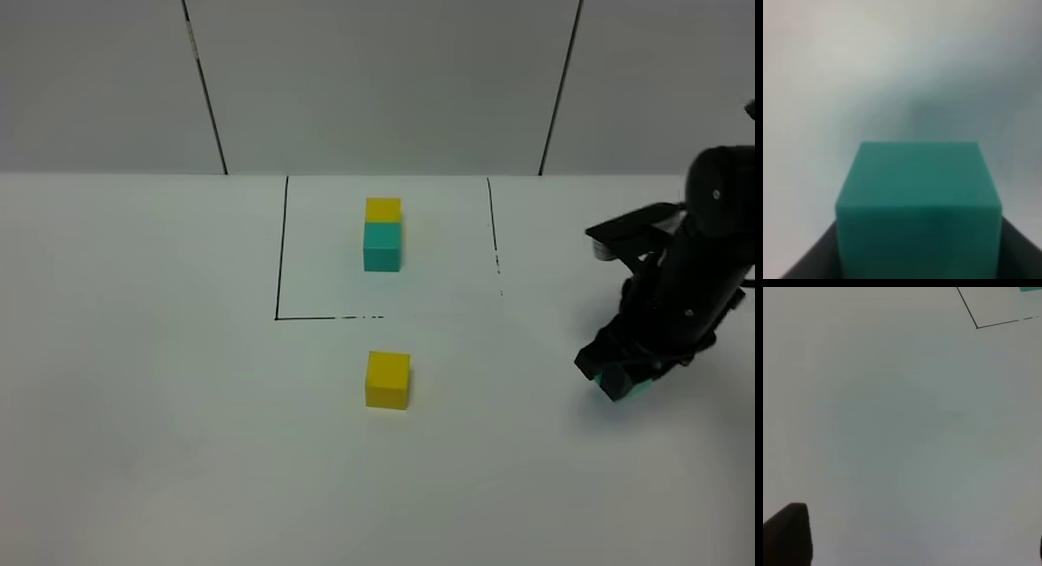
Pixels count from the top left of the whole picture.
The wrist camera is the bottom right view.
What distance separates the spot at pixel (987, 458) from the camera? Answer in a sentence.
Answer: From where the picture was taken, the spot at pixel (987, 458) is about 15.3 inches away.
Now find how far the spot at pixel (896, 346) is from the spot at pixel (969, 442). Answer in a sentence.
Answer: A string stretched from the spot at pixel (969, 442) to the spot at pixel (896, 346) would measure 7.8 inches.
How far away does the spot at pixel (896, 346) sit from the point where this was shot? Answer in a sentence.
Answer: From where the picture was taken, the spot at pixel (896, 346) is about 20.5 inches away.
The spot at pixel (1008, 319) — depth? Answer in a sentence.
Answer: The distance between the lens and the spot at pixel (1008, 319) is 21.8 inches.
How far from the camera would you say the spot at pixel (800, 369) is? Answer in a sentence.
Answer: The estimated depth of the spot at pixel (800, 369) from the camera is 19.5 inches.
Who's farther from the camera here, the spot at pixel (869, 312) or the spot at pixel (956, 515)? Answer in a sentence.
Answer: Between the spot at pixel (869, 312) and the spot at pixel (956, 515), the one lying at greater depth is the spot at pixel (869, 312).
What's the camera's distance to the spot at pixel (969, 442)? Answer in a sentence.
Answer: Looking through the camera, the spot at pixel (969, 442) is about 15.9 inches away.
